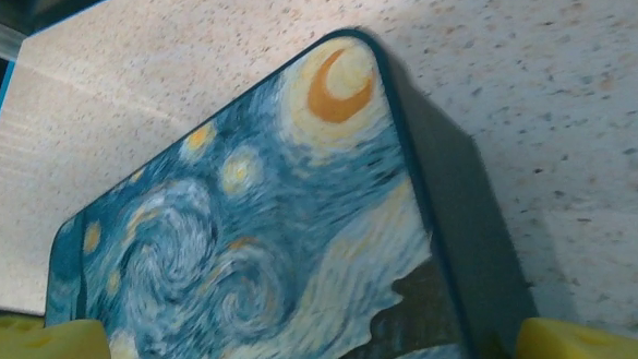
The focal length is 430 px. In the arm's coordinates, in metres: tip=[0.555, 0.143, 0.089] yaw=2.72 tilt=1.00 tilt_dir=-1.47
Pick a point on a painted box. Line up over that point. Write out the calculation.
Painted box: pixel (269, 275)
Spot straight below the gripper: (310, 340)
Gap right in the image ≈ -0.010 m
Gap up in the image ≈ 0.014 m
Image right, in the arm's axes = (cos(yaw), sin(yaw)) = (cos(2.72), sin(2.72)) = (-0.912, 0.409)
Image up, in the arm's axes = (-sin(yaw), cos(yaw)) = (-0.409, -0.912)
Move = gap right × image right + gap up × image up = -0.010 × (-0.912, 0.409) + 0.014 × (-0.409, -0.912) = (0.003, -0.017) m
Goal = tip + move = (0.555, 0.143) + (0.003, -0.017) = (0.558, 0.126) m
Distance to move = √(0.003² + (-0.017)²) = 0.017 m
Lined up before moving (within 0.02 m)? 0.017 < 0.02, so yes
